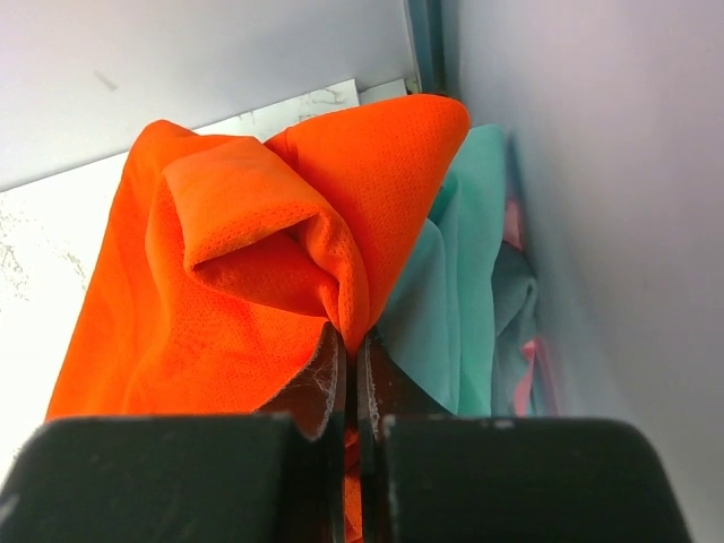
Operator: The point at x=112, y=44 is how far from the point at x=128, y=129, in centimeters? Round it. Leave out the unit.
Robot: 10
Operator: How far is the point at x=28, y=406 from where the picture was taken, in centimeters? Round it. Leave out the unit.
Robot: 38
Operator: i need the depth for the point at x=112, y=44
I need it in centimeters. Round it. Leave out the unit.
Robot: 27
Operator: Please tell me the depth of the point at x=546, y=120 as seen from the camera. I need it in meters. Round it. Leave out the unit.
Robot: 0.15
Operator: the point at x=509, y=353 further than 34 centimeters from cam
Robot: nope
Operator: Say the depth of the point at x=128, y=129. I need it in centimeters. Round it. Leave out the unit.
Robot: 36
